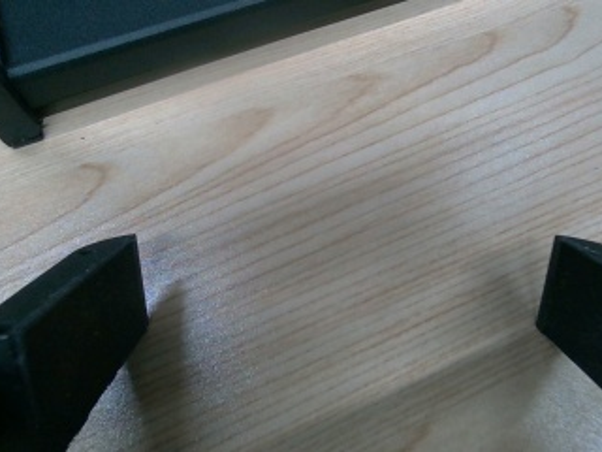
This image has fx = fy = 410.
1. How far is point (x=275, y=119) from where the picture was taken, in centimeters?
16.5 cm
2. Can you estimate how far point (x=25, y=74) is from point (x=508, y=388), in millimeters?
194 mm
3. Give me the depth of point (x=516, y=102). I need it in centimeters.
17.0 cm
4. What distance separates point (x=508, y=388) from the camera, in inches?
5.0 in
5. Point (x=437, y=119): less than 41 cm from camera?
yep
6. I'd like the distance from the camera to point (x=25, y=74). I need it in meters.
0.143 m
